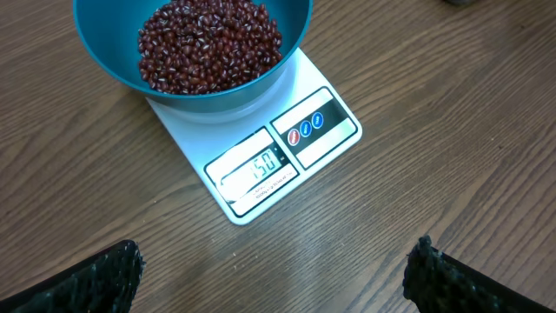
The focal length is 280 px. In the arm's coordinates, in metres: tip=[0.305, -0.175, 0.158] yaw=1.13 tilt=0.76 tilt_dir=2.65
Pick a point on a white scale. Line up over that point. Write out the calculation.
White scale: at (255, 147)
Going straight down, the gripper lands at: (269, 249)
Error right in the image: about -0.014 m
Error up in the image: about 0.088 m
Image right, in the arm's axes = (cos(yaw), sin(yaw)) = (cos(1.13), sin(1.13)) = (0.427, 0.904)
Image up, in the arm's axes = (-sin(yaw), cos(yaw)) = (-0.904, 0.427)
Move = error right * image right + error up * image up = -0.014 * (0.427, 0.904) + 0.088 * (-0.904, 0.427) = (-0.086, 0.025) m
Goal = tip + move = (0.305, -0.175) + (-0.086, 0.025) = (0.219, -0.150) m
Distance to move = sqrt((-0.086)^2 + 0.025^2) = 0.090 m
Already lined up (within 0.02 m)? 0.090 >= 0.02, so no
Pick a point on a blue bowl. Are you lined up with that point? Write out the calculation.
Blue bowl: at (110, 20)
Going straight down, the gripper lands at: (269, 249)
Error right in the image: about -0.129 m
Error up in the image: about 0.170 m
Image right, in the arm's axes = (cos(yaw), sin(yaw)) = (cos(1.13), sin(1.13)) = (0.427, 0.904)
Image up, in the arm's axes = (-sin(yaw), cos(yaw)) = (-0.904, 0.427)
Move = error right * image right + error up * image up = -0.129 * (0.427, 0.904) + 0.170 * (-0.904, 0.427) = (-0.209, -0.044) m
Goal = tip + move = (0.305, -0.175) + (-0.209, -0.044) = (0.096, -0.219) m
Distance to move = sqrt((-0.209)^2 + (-0.044)^2) = 0.214 m
Lined up (within 0.02 m)? 0.214 >= 0.02, so no
